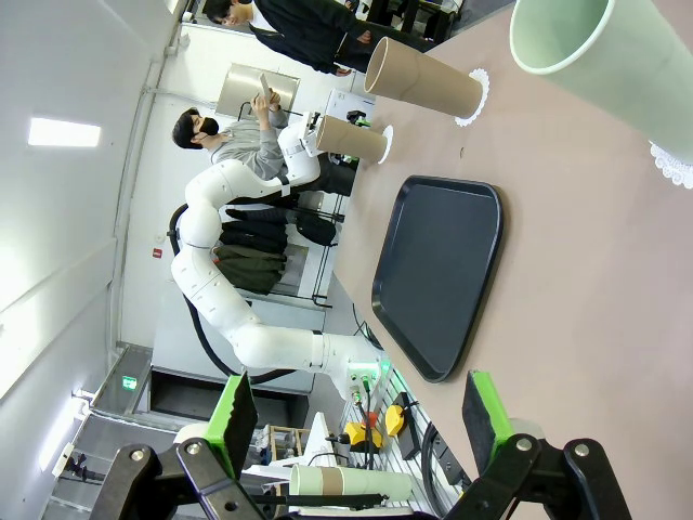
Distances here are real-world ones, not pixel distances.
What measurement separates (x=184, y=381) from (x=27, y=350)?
326.0 centimetres

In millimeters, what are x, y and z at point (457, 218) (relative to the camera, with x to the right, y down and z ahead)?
(150, -73, 530)

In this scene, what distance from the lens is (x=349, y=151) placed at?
0.915 meters

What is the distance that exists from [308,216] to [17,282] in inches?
118.14

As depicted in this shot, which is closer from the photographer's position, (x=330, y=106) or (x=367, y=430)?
(x=367, y=430)

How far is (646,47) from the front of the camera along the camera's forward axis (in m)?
0.125

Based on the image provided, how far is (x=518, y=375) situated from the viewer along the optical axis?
358 millimetres

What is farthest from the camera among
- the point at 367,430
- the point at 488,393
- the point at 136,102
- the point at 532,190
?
the point at 136,102

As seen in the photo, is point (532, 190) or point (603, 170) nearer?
point (603, 170)

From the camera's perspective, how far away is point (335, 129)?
89.3 centimetres

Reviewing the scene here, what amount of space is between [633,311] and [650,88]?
171mm

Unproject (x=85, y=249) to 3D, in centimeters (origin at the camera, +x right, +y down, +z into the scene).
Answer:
(-238.1, -19.1, 299.7)

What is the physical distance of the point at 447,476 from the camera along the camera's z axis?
2.057 ft

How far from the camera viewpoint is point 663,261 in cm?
22.3

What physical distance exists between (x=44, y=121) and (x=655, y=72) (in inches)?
115.64

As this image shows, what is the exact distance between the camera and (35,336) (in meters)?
2.253

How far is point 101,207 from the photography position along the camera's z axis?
316.5 centimetres

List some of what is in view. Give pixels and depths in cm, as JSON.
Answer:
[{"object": "mint cup", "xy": [607, 64], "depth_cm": 13.8}]
